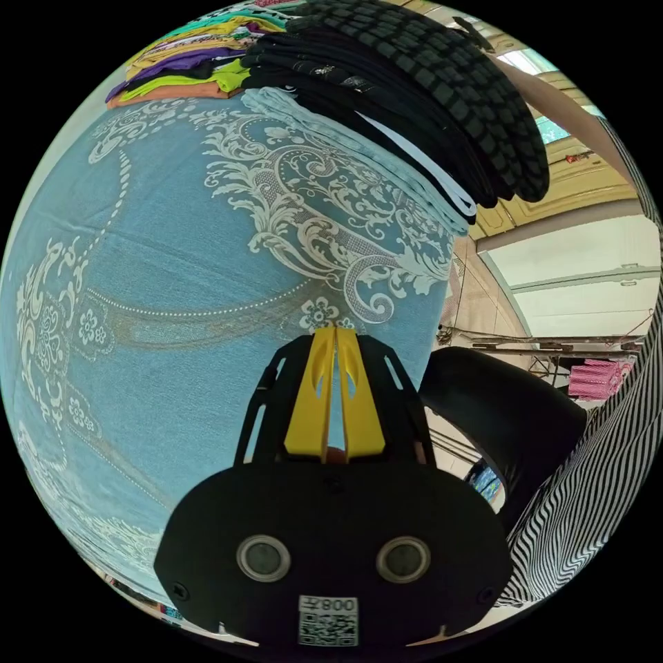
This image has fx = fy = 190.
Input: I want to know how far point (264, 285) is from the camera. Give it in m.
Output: Roughly 0.241 m.
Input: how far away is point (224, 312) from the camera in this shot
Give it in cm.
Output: 22.6 cm, roughly.
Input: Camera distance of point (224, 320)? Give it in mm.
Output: Approximately 226 mm.
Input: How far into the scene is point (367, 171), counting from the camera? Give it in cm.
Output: The camera is 29.6 cm from point (367, 171).
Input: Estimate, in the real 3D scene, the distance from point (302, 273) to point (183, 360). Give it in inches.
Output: It comes to 7.9 in.
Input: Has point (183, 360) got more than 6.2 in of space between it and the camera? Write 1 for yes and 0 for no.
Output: 1
